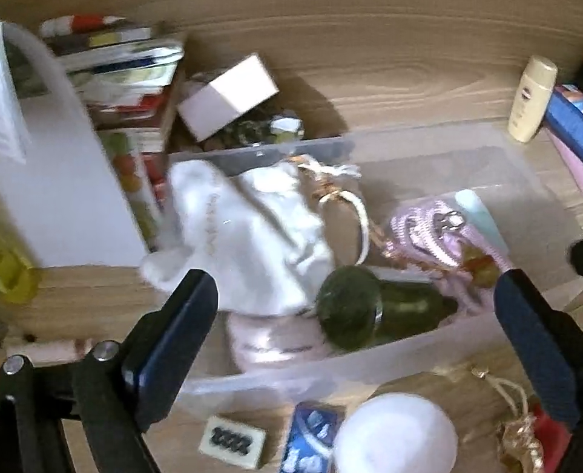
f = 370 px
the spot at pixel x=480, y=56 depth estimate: 321mm
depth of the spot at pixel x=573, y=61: 325mm
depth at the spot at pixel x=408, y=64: 324mm
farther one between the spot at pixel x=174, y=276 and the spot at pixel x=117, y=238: The spot at pixel x=117, y=238
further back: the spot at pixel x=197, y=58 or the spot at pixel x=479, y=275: The spot at pixel x=197, y=58
